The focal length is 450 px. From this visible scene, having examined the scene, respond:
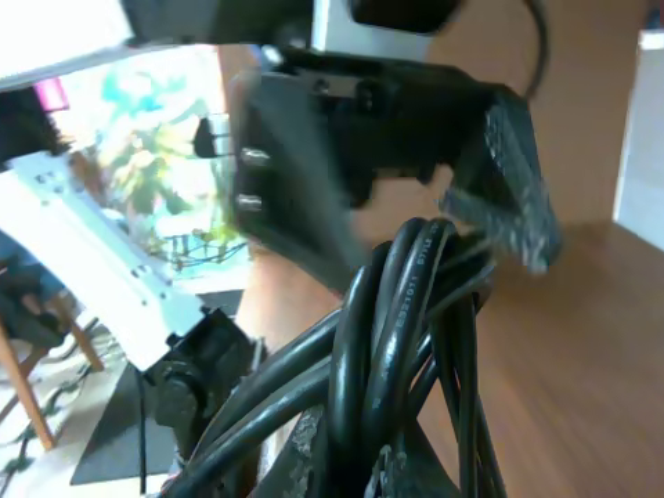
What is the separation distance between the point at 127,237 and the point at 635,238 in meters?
0.928

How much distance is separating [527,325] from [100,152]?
95.76 inches

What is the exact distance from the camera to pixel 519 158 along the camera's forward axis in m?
0.186

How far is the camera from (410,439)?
0.072 m

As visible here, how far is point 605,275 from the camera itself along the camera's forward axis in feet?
2.456

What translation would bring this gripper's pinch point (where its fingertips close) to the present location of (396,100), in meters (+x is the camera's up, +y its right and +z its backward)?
(0.096, 0.019, -0.088)

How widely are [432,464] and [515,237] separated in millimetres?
139

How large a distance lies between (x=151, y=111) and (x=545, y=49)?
206.9cm

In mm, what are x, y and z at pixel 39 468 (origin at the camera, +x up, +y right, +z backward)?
(-730, -969, -1567)

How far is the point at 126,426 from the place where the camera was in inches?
66.85

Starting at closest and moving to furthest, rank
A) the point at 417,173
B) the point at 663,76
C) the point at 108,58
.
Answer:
the point at 417,173 < the point at 108,58 < the point at 663,76

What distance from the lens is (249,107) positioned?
0.155 metres

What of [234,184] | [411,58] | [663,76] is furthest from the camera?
[663,76]

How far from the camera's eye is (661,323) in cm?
61.6

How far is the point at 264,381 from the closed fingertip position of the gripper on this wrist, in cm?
2.3

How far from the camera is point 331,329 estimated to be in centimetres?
9.1

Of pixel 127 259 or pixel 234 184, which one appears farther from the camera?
pixel 127 259

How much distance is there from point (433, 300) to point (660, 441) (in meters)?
0.508

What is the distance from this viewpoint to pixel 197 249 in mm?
2656

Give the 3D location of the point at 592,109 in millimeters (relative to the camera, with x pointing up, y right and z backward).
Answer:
(284, 531, -870)

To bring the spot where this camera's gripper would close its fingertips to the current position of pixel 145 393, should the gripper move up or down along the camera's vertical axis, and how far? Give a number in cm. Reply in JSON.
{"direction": "down", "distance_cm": 9.2}

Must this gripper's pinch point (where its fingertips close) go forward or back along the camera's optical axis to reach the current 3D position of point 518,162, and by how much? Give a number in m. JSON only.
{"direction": "forward", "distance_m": 0.091}

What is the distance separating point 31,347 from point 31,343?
0.055 feet

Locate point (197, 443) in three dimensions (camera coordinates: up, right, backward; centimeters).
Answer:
(-17.4, -11.9, -41.1)

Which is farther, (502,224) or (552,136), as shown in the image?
(552,136)

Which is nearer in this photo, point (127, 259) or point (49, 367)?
point (127, 259)

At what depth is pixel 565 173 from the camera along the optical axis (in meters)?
0.920
